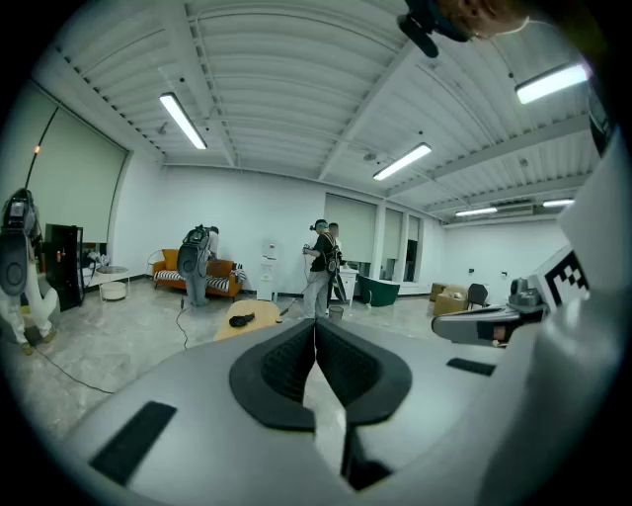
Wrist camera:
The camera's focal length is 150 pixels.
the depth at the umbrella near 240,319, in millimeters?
1020 mm.
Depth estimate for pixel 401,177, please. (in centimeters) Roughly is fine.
272 cm.
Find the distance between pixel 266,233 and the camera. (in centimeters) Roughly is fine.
298 cm.
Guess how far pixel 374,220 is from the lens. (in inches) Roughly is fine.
149 in.
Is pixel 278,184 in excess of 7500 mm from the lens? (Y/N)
N.
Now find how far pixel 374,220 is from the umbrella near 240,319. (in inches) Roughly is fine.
148 in.
